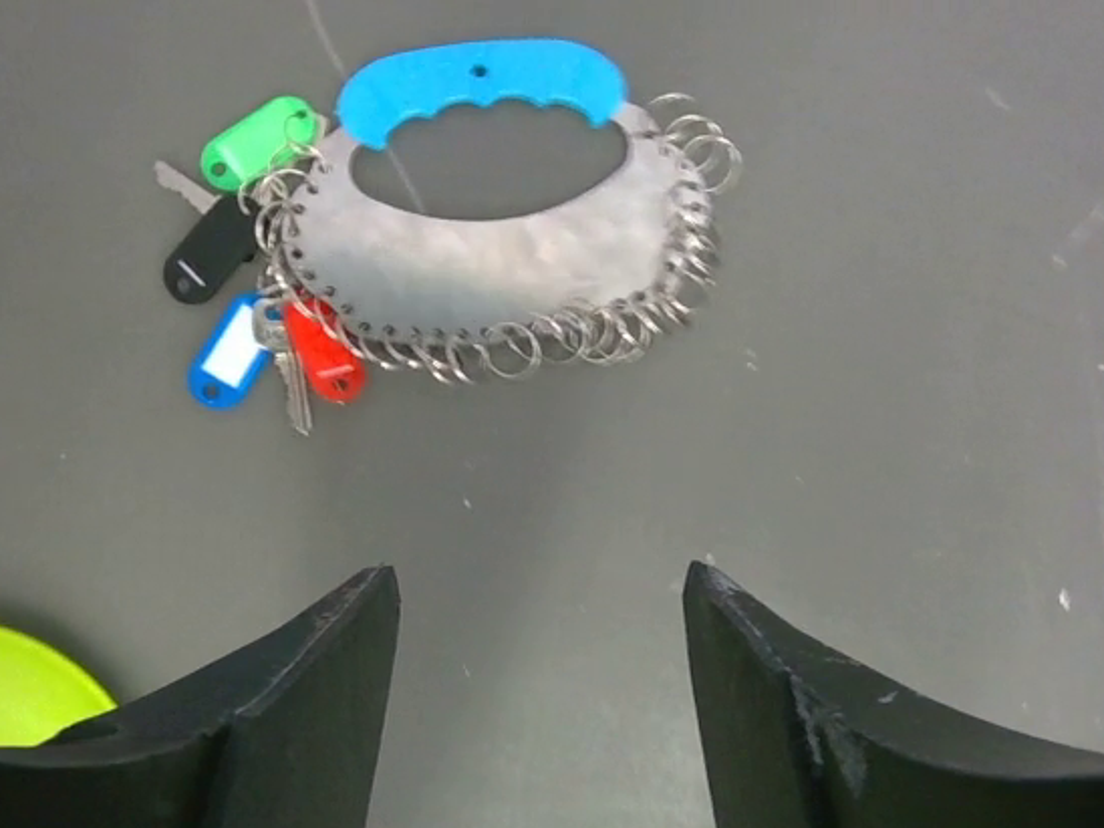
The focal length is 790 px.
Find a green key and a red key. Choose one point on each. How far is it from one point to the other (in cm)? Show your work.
Green key: pixel (250, 146), depth ≈ 30.7 cm
Red key: pixel (335, 371), depth ≈ 30.8 cm
Gap in the image plane ≈ 9.5 cm
Depth gap = 30.8 - 30.7 = 0.1 cm
Total distance = sqrt(gap in the image plane^2 + depth gap^2) = sqrt(9.5^2 + 0.1^2) = 9.5 cm
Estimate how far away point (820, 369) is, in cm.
33.9
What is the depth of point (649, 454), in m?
0.329
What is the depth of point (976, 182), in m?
0.348
